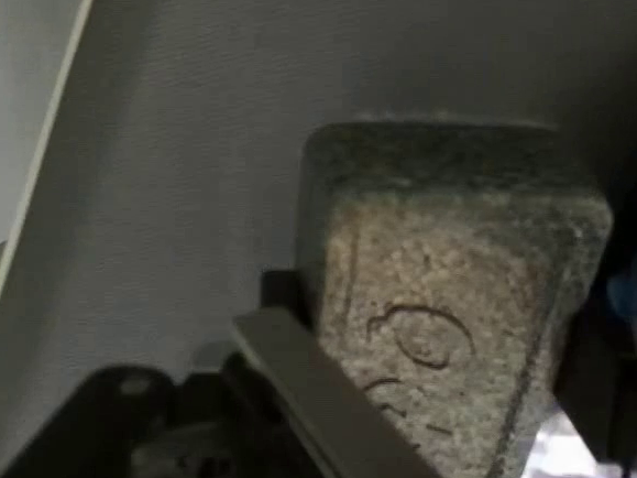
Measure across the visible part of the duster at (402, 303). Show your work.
True span ≈ 4.7 cm
Opposite edges: (310, 299), (572, 313)
Span in pixels = √((572 − 310)² + (313 − 299)²) = 262 px
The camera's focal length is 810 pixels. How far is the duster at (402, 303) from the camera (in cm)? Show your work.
Depth = focal length × true span ÷ span in pixels = 810 × 4.7 ÷ 262 = 14.5 cm
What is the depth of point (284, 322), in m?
0.140
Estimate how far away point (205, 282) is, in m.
0.256
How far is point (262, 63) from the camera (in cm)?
22.8
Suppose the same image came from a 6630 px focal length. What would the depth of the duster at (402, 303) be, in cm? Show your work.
Depth = focal length × true span ÷ span in pixels = 6630 × 4.7 ÷ 262 = 118.9 cm
